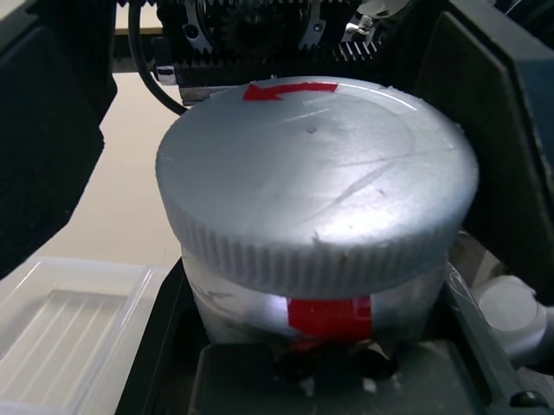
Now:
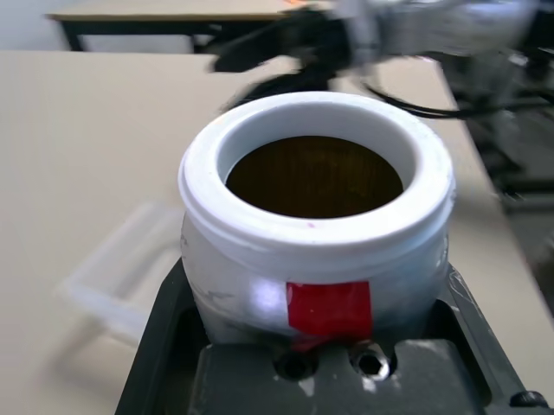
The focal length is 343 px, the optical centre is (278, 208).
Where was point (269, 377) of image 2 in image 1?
on the gripper
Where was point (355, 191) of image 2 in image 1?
moved
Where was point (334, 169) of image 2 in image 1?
moved
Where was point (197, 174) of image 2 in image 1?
moved
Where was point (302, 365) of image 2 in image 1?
on the gripper
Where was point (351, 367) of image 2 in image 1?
on the gripper
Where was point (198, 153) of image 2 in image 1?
moved
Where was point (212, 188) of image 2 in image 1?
moved
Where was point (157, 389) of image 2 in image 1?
on the gripper
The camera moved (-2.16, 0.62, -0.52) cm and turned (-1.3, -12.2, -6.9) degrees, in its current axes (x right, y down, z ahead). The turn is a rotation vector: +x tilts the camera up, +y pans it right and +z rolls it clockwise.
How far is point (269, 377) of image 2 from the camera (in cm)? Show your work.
In image 1: it moves with the camera, so can't triangulate
Estimated depth ≈ 5.8 cm
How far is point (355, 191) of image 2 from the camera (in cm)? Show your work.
In image 1: it moved, so can't triangulate
Estimated depth ≈ 9.2 cm
